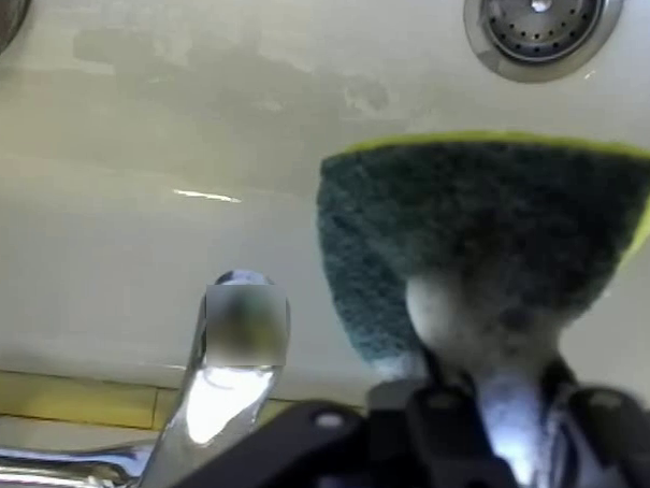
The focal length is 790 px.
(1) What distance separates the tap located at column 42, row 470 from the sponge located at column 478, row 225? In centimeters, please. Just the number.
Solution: 26.7
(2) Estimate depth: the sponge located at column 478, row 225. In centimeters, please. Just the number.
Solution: 14.9
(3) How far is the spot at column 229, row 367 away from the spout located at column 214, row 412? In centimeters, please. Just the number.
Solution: 1.8
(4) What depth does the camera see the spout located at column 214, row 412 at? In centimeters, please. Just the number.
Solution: 24.0
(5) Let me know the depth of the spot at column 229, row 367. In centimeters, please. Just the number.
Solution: 23.2
